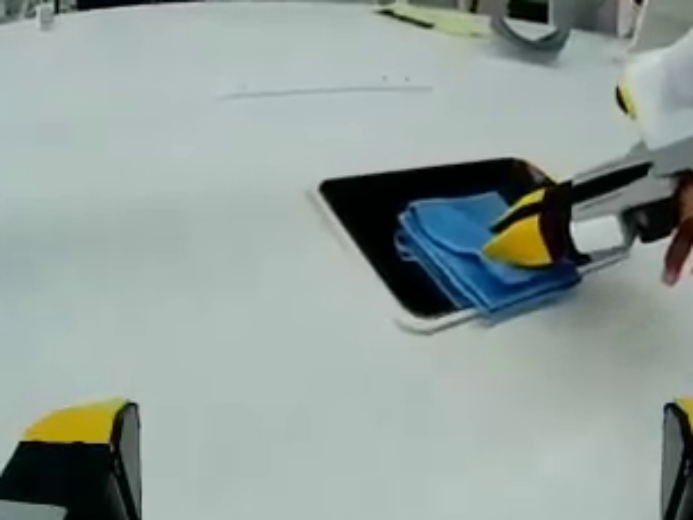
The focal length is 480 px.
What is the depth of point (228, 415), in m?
0.21
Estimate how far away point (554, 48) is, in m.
0.93
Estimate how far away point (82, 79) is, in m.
0.53
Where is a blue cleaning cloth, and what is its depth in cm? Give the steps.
Position in the image: (442, 235)
Edges: (424, 200), (535, 305)
Apparent size = sqrt((535 - 424)^2 + (305 - 200)^2) = 153 px
Real size: about 11.0 cm
Depth = focal length * real size / apparent size = 480 * 11.0 / 153 = 34.5 cm
